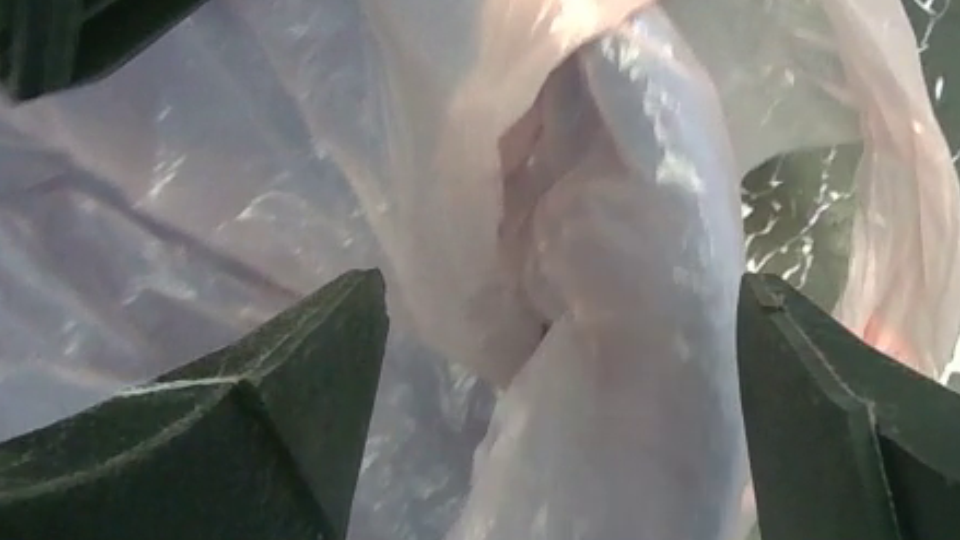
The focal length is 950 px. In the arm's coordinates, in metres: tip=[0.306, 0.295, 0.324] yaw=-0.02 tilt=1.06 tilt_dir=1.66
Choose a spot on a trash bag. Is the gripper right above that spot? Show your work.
Trash bag: at (475, 103)
Spot straight below the gripper: (608, 305)
Offset right in the image ≈ -0.026 m
Offset up in the image ≈ 0.042 m
Image right, in the arm's axes = (cos(yaw), sin(yaw)) = (cos(-0.02), sin(-0.02)) = (1.000, -0.020)
Image up, in the arm's axes = (-sin(yaw), cos(yaw)) = (0.020, 1.000)
Move = offset right × image right + offset up × image up = -0.026 × (1.000, -0.020) + 0.042 × (0.020, 1.000) = (-0.025, 0.043) m
Goal = tip + move = (0.306, 0.295) + (-0.025, 0.043) = (0.281, 0.338) m
Distance to move = √((-0.025)² + 0.043²) = 0.050 m
Lined up (within 0.02 m)? 0.050 ≥ 0.02, so no
